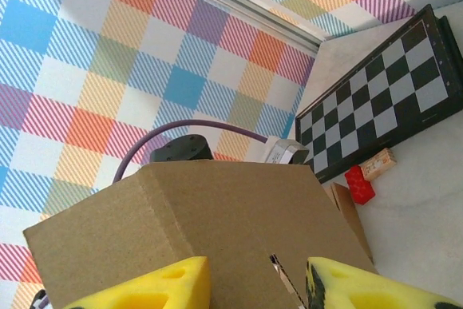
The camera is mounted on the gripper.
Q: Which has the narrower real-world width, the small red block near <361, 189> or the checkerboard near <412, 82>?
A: the small red block
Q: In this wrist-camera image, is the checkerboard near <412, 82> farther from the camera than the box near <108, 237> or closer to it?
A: farther
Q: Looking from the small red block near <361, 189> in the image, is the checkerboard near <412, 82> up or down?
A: up
